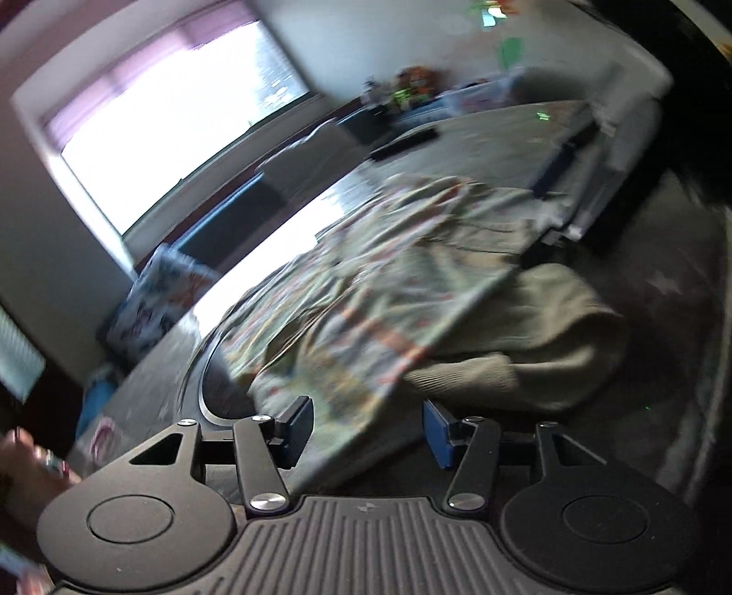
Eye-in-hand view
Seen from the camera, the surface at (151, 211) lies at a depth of 207.7 cm.
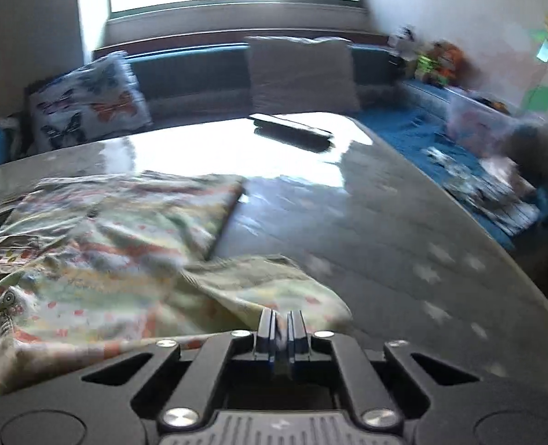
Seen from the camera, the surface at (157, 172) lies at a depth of 46.5 cm.
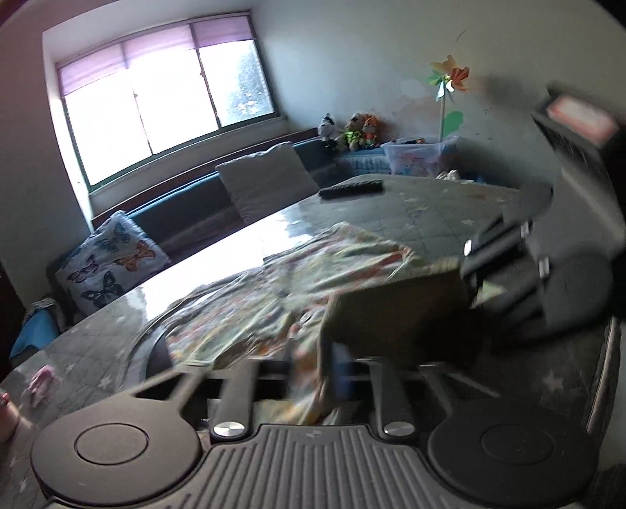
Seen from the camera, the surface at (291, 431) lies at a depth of 6.3 cm.
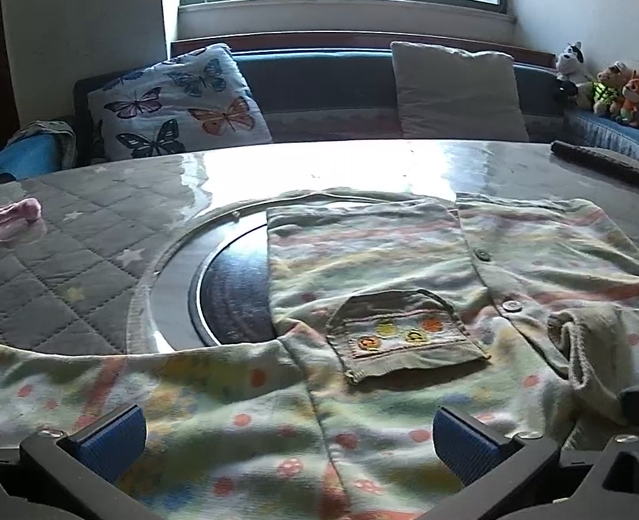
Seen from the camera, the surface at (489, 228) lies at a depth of 36.7 cm.
